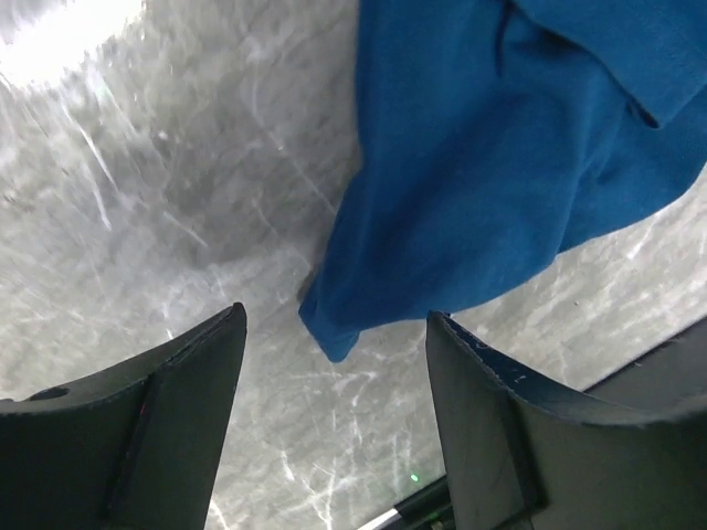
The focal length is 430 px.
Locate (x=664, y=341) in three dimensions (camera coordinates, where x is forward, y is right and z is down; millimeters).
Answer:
(292, 214, 51)

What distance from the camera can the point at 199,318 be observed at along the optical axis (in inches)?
7.15

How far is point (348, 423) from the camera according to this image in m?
0.239

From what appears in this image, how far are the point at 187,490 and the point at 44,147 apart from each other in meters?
0.114

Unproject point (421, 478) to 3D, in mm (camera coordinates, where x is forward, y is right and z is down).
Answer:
(286, 46, 140)

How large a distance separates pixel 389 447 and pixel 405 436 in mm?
12

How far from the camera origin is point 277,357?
0.203m

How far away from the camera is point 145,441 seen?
79mm

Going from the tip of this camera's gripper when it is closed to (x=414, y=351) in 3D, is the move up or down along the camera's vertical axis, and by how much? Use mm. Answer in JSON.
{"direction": "down", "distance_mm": 26}

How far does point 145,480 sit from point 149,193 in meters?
0.103

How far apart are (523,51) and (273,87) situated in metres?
0.089

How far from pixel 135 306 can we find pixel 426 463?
0.675ft

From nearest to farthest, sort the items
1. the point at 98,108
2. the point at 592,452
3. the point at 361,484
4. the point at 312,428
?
the point at 592,452 → the point at 98,108 → the point at 312,428 → the point at 361,484

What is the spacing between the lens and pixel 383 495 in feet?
0.928

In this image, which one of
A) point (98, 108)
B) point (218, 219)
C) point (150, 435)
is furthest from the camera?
point (218, 219)

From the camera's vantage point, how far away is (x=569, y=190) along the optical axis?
0.517ft

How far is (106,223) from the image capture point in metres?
0.153

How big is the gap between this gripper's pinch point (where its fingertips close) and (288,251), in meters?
0.043

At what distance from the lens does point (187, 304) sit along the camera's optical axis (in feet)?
0.580

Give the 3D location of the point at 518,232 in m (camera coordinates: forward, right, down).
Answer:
(0.167, 0.064, -0.014)

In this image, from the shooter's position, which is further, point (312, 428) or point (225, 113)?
point (312, 428)

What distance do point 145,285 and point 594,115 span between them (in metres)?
0.178

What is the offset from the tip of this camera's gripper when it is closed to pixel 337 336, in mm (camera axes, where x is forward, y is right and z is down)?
(22, 0, 9)

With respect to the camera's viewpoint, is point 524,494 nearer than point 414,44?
Yes

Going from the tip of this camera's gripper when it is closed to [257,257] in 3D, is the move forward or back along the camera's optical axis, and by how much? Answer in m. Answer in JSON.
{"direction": "forward", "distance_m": 0.027}

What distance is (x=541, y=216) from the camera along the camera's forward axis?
164 mm

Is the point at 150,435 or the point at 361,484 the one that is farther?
the point at 361,484
